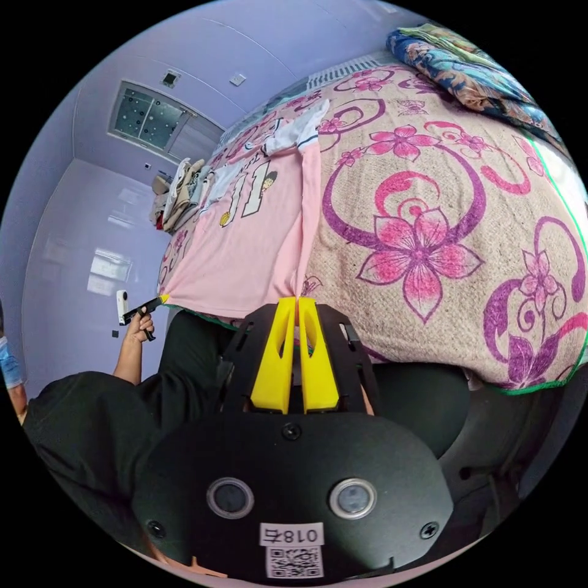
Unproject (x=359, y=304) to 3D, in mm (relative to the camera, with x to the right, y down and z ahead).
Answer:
(69, 4, 181)

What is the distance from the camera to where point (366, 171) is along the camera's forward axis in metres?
0.201

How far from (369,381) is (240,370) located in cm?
5.6

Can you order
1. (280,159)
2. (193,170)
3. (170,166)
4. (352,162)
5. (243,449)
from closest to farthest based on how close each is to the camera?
(243,449), (352,162), (280,159), (193,170), (170,166)

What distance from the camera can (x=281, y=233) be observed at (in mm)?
273

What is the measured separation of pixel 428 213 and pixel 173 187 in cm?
91.0

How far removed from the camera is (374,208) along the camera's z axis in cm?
18.3

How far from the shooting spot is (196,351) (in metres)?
0.424

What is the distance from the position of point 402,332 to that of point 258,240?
27.7 centimetres

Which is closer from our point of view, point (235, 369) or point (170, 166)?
point (235, 369)

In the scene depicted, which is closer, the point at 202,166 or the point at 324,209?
the point at 324,209

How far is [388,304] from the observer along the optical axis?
159 mm

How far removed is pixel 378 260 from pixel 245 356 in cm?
16.2

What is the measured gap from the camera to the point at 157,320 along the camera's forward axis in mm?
1830

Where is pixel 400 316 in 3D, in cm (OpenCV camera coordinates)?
(10.1, 1.6, 15.0)

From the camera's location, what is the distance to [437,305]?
0.430 feet

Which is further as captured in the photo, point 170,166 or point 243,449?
point 170,166

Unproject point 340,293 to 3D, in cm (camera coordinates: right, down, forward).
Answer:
(5.2, -0.9, 19.9)

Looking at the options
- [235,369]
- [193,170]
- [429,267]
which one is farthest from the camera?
[193,170]

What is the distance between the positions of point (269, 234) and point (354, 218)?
0.155 m

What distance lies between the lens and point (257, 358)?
76mm

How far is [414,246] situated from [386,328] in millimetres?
91

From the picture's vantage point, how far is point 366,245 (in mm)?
180
